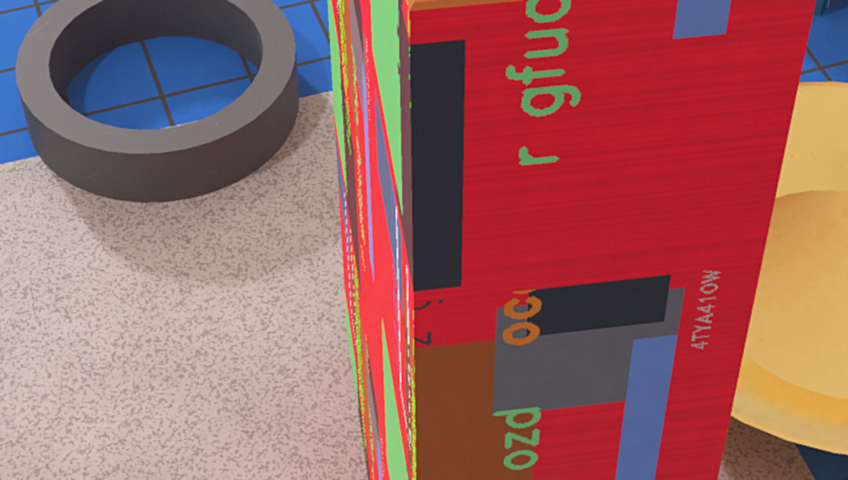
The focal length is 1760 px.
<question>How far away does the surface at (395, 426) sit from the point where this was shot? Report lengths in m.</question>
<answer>Approximately 0.373 m</answer>
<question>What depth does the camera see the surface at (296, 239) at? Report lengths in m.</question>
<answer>Approximately 0.600 m</answer>
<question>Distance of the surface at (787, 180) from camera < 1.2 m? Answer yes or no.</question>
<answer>Yes</answer>
